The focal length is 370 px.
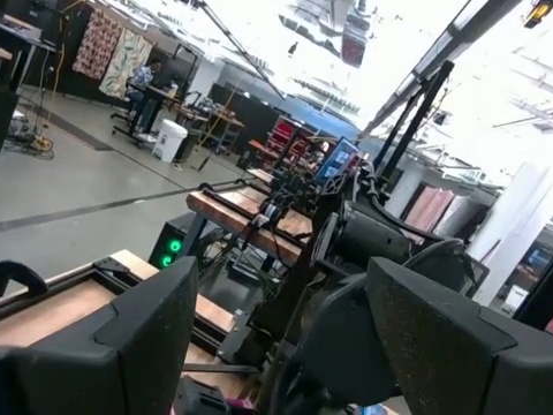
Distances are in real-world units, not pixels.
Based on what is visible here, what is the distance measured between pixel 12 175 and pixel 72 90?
3546mm

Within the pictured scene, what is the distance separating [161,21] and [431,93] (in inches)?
206.16

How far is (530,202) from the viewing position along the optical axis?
14.147ft

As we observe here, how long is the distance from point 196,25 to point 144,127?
1.767 m

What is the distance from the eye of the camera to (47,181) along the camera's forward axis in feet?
10.406

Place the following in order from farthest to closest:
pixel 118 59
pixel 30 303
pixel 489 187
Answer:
pixel 118 59, pixel 489 187, pixel 30 303

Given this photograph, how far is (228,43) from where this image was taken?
558.1cm

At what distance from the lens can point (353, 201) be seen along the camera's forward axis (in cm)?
41.8

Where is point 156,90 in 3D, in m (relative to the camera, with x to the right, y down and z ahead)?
(-1.871, -1.812, 5.673)

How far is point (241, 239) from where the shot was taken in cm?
176.6

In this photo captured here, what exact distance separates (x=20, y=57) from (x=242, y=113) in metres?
3.129

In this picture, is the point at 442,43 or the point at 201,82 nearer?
the point at 442,43

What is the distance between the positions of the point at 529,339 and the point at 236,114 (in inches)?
240.28

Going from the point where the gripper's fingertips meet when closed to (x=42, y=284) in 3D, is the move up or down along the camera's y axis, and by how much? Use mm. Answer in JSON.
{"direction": "down", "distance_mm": 111}

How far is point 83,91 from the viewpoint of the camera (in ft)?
20.001

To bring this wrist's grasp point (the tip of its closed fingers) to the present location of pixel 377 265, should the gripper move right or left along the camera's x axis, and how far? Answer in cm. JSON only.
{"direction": "right", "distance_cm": 2.4}

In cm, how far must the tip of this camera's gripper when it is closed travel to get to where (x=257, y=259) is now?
291.7

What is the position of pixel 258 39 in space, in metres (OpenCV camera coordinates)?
(-0.272, -2.480, 5.513)

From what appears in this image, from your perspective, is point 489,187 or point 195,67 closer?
point 489,187

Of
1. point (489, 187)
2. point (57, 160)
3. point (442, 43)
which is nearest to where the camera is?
point (442, 43)

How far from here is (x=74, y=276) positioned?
71.3 cm

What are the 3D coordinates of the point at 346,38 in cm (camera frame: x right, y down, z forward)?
(91.9, -224.6, 502.3)

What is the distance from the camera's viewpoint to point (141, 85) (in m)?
5.626

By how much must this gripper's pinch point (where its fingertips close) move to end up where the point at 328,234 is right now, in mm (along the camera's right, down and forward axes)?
(42, 4, 219)

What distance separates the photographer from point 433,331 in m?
0.076

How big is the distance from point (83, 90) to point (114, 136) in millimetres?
1140

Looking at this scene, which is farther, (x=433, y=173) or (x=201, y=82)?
(x=201, y=82)
